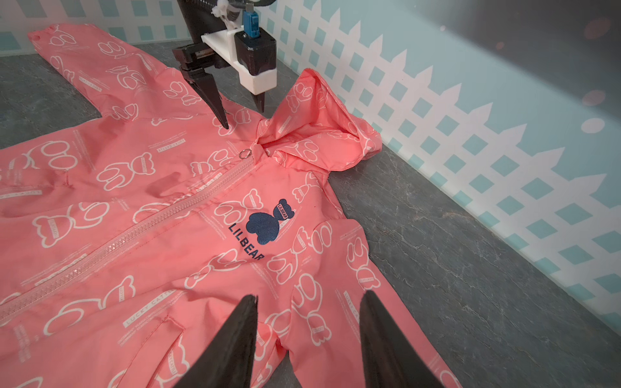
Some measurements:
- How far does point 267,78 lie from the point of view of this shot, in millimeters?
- 236 millimeters
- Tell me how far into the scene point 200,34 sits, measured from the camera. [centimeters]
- 26.2 centimeters
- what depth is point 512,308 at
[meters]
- 0.338 meters
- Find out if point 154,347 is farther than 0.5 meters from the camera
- No
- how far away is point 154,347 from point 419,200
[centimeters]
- 44.5 centimeters
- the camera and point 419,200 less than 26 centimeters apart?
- No
